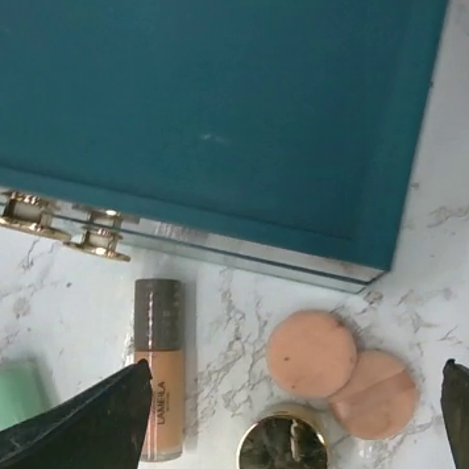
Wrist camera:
<question>Horizontally in the photo, is the path from the mint-green tube located at (11, 385) to the peach-tan tube located at (158, 310) to the right or to the left?</question>
<answer>right</answer>
<question>Say the robot moves its gripper 6cm forward in the direction it's pointing. Would the fingertips end up short of where they'd be level with the mint-green tube located at (11, 385)? Reply YES or NO.</question>
<answer>YES.</answer>
